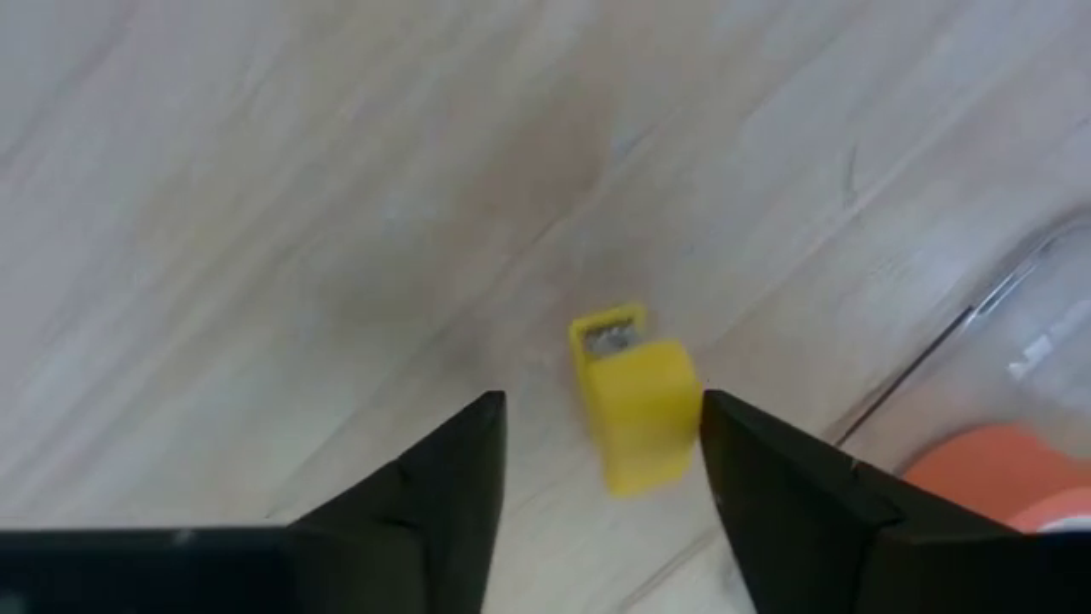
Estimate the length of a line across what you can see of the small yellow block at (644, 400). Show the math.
Actual size ≈ 3.5 cm
Opposite edges: (619, 307), (666, 481)
Size in pixels = √((666 - 619)² + (481 - 307)²) = 180 px
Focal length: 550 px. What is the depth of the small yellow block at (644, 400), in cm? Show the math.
Distance = focal length × actual size / size in pixels = 550 × 3.5 / 180 = 10.7 cm
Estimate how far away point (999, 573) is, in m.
0.04
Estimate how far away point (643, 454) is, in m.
0.10
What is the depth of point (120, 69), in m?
0.08
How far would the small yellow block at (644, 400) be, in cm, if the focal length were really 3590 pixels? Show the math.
Distance = focal length × actual size / size in pixels = 3590 × 3.5 / 180 = 69.8 cm
